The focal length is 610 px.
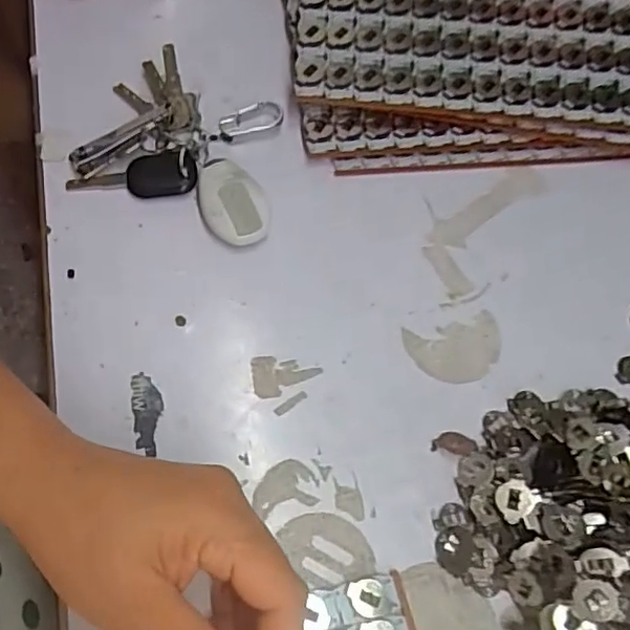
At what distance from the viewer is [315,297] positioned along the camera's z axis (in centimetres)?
35.2

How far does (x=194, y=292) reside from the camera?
34.1 centimetres

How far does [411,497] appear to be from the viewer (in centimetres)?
32.3

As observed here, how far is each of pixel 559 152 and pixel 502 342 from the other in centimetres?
13.3

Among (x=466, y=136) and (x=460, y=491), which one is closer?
(x=460, y=491)

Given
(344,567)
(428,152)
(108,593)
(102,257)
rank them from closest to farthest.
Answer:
1. (108,593)
2. (344,567)
3. (102,257)
4. (428,152)

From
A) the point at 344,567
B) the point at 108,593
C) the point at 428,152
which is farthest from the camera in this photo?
the point at 428,152

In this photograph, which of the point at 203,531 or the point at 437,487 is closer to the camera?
the point at 203,531

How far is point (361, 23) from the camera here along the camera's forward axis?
397 millimetres

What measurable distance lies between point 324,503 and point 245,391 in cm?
7.0

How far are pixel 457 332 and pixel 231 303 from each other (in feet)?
0.421

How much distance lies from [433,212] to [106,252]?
0.650 ft

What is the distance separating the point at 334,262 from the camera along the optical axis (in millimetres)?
362

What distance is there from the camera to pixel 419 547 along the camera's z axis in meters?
0.314

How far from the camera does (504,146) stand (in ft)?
1.333

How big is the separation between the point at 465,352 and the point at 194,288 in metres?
0.156

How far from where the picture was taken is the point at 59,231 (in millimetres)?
342

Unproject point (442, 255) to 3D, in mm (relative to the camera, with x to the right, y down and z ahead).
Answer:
(72, -35, 379)

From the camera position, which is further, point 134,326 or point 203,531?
point 134,326

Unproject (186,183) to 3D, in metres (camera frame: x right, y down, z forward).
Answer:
(-0.079, -0.079, 0.360)

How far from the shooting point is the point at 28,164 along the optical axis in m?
0.759

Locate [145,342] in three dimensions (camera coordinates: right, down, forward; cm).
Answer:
(-9.5, 1.5, 32.7)

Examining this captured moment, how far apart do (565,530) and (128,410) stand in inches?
8.65
